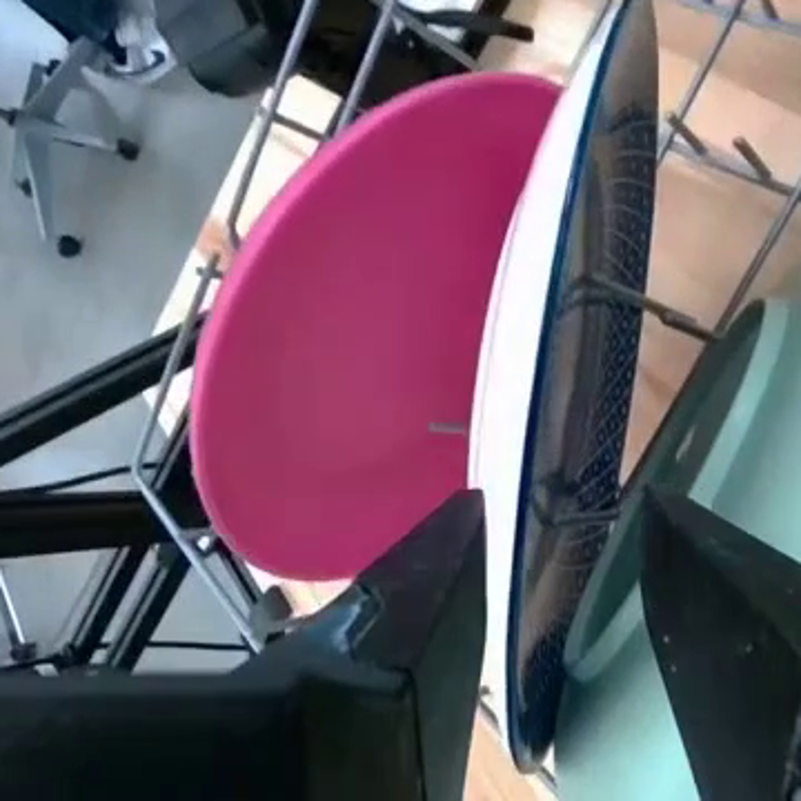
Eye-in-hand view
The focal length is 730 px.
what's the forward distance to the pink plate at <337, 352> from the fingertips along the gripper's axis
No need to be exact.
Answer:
12 cm
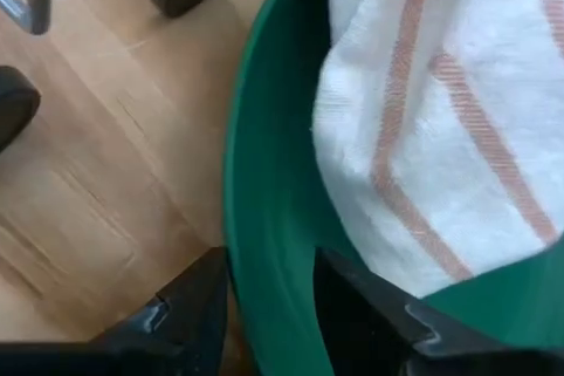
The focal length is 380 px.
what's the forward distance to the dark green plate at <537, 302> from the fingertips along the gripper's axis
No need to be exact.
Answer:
5 cm
